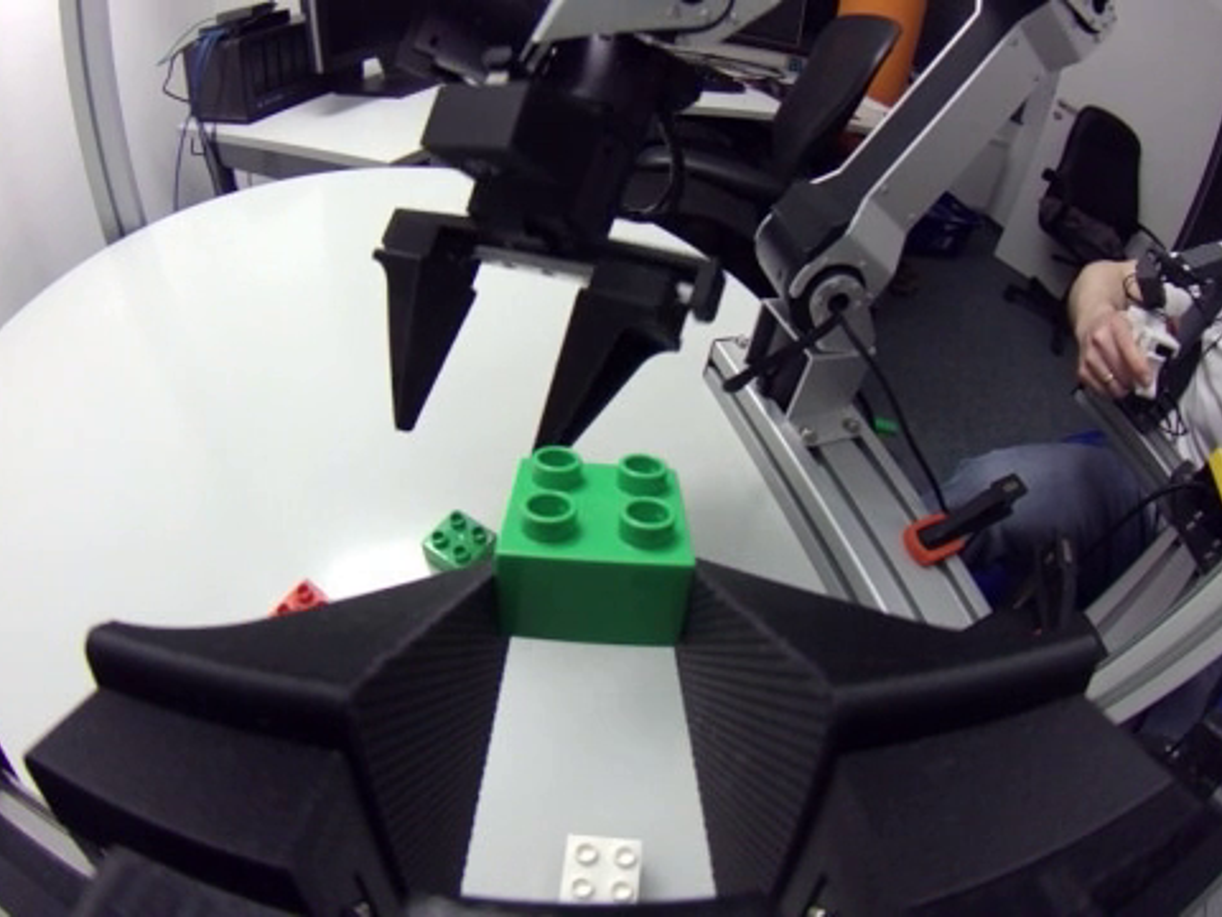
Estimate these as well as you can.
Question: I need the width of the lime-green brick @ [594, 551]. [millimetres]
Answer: ~33 mm

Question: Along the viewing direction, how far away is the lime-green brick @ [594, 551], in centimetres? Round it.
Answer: ~9 cm

